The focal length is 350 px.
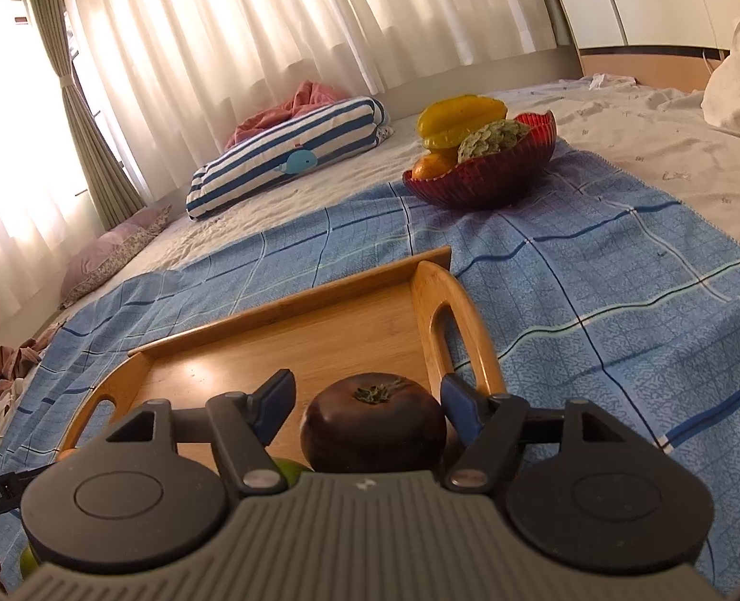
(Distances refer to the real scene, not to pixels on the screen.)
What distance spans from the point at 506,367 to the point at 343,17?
1514 millimetres

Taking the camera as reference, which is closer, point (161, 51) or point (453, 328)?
point (453, 328)

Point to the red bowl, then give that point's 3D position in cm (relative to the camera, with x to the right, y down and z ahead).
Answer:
(487, 182), at (12.5, -12.5, 35.0)

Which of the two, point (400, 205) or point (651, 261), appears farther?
point (400, 205)

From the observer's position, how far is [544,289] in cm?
22.4

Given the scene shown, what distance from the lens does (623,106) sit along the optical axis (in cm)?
53.8

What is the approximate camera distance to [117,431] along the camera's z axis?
0.065m

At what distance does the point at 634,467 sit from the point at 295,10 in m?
1.693

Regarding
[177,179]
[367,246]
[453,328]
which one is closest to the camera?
[453,328]

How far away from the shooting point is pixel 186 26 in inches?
42.92

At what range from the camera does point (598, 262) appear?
0.228 metres

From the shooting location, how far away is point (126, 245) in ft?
3.978

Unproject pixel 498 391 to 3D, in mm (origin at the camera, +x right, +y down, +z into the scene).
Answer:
(56, 40, 144)

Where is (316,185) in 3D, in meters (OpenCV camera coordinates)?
(-0.123, -0.264, 0.784)

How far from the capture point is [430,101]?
1.331 meters

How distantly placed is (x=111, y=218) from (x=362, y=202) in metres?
1.534

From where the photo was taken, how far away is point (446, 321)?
0.232m

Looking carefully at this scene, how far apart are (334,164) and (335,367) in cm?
83.0
